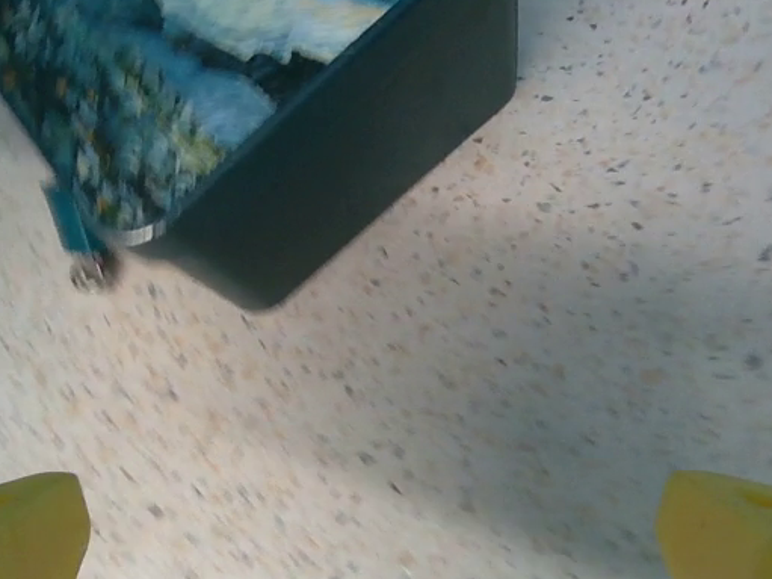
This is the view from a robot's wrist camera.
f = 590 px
Left or right of the gripper: the painted box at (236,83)?
[A] right
[B] left

B

camera to the painted box distance pls
[A] 0.13m
[B] 0.19m

A

For pointing straight at the painted box, is the needed shift up or down in the camera frame?
[A] up
[B] down

A

